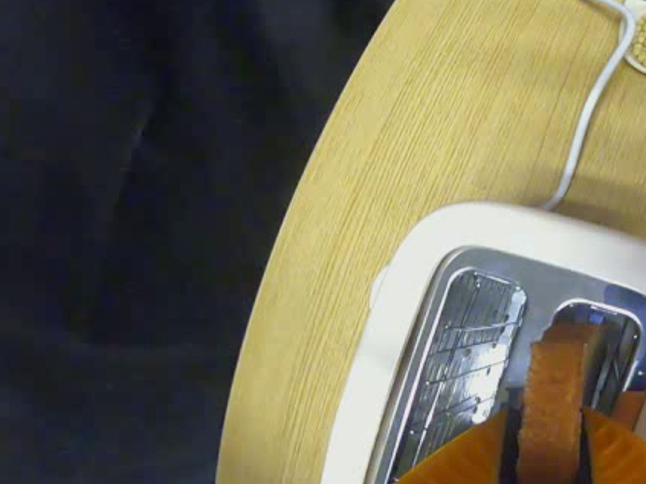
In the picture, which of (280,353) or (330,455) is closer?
(330,455)

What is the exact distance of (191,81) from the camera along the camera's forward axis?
688 mm

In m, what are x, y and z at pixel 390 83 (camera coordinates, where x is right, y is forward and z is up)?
(0.051, 0.416, 0.157)

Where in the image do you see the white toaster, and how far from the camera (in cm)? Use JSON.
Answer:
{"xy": [413, 304], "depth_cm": 19.2}

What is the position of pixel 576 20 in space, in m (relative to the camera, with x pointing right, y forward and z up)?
(0.187, 0.329, 0.209)

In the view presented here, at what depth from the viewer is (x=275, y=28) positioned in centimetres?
72.5

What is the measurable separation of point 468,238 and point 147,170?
0.613 metres

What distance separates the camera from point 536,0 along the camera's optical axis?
13.90 inches

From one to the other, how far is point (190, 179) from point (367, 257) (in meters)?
0.444

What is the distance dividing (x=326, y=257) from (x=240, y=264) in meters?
0.468

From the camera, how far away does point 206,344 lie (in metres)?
0.855

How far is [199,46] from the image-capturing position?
0.670 metres

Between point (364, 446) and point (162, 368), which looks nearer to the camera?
point (364, 446)

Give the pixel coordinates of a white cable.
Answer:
(596, 90)

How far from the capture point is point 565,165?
0.314m

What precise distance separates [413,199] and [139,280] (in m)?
0.515

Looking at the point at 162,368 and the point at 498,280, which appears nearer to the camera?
the point at 498,280

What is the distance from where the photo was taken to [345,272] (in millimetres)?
403

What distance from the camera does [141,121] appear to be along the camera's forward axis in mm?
662
